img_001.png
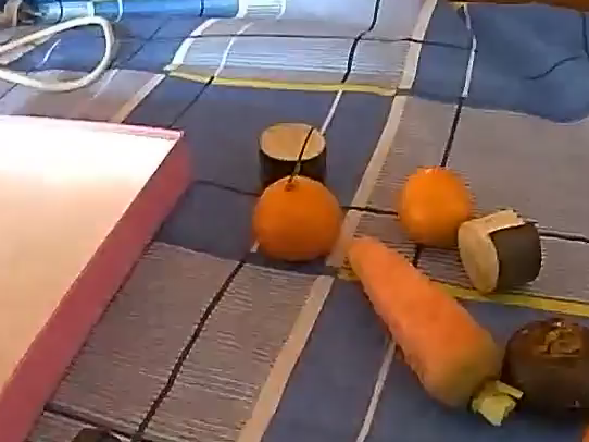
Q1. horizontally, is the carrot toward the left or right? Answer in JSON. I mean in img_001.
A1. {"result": "right"}

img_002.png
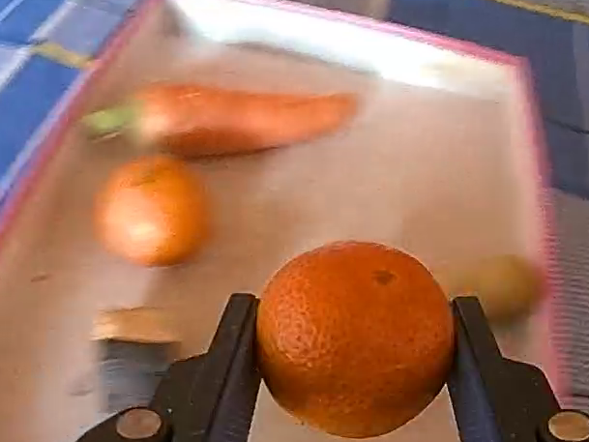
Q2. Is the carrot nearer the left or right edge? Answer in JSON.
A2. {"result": "left"}

